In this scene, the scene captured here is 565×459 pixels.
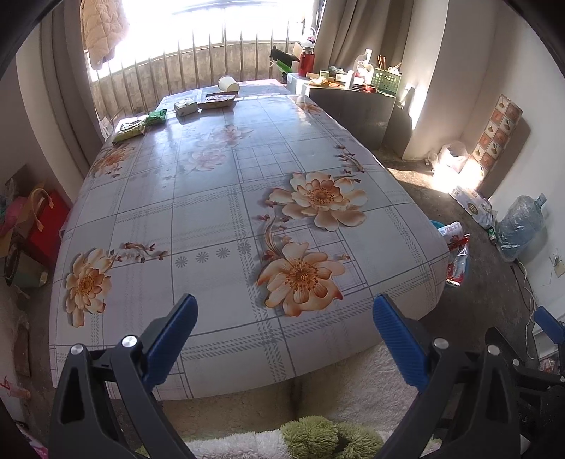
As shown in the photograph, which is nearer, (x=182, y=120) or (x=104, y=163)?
(x=104, y=163)

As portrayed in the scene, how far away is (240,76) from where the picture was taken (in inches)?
67.98

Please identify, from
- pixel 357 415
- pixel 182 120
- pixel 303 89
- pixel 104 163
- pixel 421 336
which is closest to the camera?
pixel 421 336

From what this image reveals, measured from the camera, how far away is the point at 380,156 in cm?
122.4

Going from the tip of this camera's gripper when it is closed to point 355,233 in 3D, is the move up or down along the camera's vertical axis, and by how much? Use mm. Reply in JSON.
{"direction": "up", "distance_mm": 40}

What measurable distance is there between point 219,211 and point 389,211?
0.233m

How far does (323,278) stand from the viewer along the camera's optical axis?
0.221 metres

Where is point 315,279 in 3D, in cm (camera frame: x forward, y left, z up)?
(22.0, -3.5, -4.3)

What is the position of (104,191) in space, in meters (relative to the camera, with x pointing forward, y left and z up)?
(0.292, 0.326, 0.085)

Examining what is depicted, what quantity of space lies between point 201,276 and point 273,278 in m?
0.077

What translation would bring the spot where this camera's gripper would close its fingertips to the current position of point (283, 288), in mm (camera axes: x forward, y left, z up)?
(83, -2, -16)

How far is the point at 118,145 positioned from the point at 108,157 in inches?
2.18

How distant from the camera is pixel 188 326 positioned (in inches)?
3.69

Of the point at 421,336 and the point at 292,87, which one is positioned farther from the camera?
the point at 292,87

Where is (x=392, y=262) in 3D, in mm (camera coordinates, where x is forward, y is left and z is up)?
(233, -131, -30)

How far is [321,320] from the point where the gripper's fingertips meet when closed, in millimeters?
88

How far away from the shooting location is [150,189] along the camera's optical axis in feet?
0.964

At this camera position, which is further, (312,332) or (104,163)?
(104,163)

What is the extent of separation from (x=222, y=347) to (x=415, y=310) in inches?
8.46

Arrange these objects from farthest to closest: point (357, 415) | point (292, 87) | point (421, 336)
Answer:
point (292, 87) > point (357, 415) > point (421, 336)

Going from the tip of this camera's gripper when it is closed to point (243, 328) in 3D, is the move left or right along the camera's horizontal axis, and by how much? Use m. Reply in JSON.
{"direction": "left", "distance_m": 0.036}

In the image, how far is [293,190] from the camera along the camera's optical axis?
0.977 ft

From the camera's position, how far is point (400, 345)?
2.97 inches

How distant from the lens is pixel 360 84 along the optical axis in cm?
92.4

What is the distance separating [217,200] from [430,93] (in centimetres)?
134.0

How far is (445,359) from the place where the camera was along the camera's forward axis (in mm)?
51

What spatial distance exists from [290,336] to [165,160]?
35.8 centimetres
